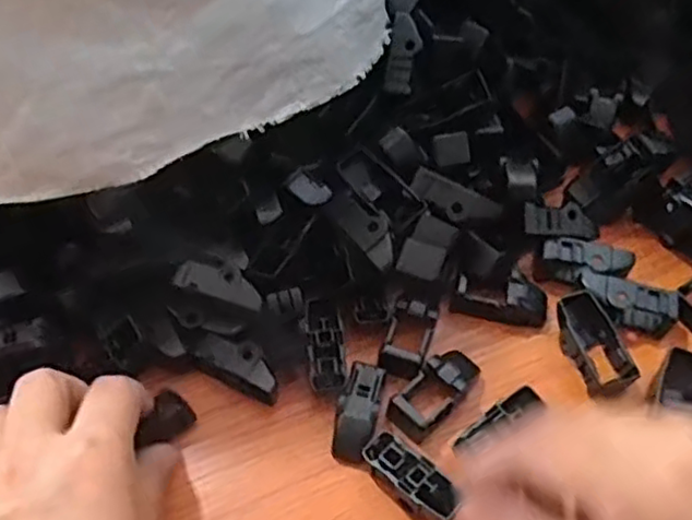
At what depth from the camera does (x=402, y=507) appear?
0.307 metres

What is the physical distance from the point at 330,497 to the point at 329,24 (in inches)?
8.33

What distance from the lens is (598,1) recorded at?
1.520 feet

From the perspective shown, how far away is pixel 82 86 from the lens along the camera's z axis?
278 mm

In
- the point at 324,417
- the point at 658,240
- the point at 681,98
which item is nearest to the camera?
the point at 324,417

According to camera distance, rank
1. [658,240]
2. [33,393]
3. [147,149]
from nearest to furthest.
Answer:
[33,393] < [147,149] < [658,240]

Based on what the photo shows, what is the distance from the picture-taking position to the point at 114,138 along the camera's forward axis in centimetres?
29.2

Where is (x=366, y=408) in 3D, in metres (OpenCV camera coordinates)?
(0.009, 0.066, 0.319)

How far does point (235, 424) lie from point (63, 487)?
0.105 meters

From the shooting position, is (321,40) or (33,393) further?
(321,40)

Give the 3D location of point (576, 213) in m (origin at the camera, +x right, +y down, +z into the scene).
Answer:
(0.123, -0.025, 0.377)

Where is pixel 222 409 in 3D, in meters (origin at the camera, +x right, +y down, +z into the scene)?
(-0.059, 0.070, 0.336)

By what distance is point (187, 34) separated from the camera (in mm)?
283

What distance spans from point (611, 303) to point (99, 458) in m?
0.249

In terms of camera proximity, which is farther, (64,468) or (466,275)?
(466,275)

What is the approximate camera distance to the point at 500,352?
0.358 meters

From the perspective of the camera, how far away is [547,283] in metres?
0.382

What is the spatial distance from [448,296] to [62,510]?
0.210 metres

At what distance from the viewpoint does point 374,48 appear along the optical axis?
1.216ft

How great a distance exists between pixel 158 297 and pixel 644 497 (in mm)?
231

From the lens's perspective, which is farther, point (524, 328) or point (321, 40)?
point (524, 328)

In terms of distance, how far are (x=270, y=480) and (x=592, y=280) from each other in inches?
7.40

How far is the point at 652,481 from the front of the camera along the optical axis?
20.2 cm
